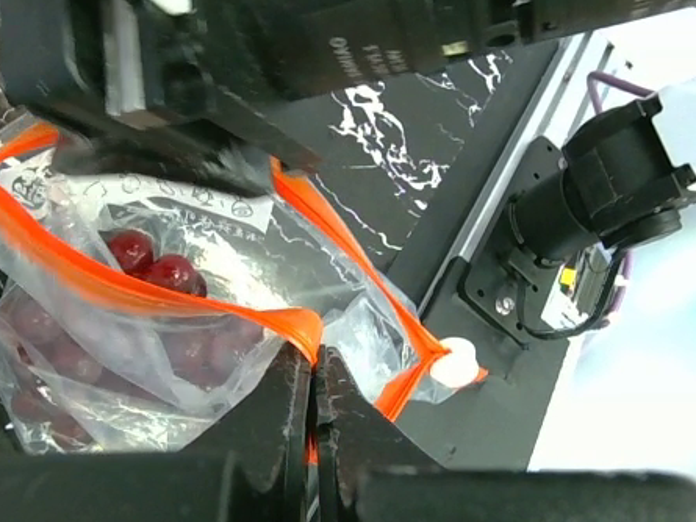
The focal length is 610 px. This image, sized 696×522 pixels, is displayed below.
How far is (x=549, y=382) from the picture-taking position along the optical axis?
0.47 meters

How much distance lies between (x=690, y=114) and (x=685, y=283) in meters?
0.30

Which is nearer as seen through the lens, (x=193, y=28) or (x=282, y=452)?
(x=282, y=452)

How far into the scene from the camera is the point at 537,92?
1.983 ft

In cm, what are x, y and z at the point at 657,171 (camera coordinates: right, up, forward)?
(18.8, 5.5, 37.8)

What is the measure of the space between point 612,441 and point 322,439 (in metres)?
0.46

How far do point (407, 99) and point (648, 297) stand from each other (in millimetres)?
290

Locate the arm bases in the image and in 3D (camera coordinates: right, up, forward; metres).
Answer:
(554, 235), at (0.155, 0.019, 0.464)

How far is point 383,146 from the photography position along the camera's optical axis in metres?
0.48

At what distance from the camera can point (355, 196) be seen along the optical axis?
1.464ft

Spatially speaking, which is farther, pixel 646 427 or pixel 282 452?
pixel 646 427

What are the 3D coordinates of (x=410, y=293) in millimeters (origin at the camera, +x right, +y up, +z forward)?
(45, -23, 444)

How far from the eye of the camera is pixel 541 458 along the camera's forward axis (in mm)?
441

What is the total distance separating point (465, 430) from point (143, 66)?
0.36 m

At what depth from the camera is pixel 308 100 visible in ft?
0.54

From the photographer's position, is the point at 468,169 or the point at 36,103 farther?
the point at 468,169

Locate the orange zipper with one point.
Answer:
[133,288]

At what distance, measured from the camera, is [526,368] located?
1.514ft

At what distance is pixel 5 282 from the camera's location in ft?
1.02
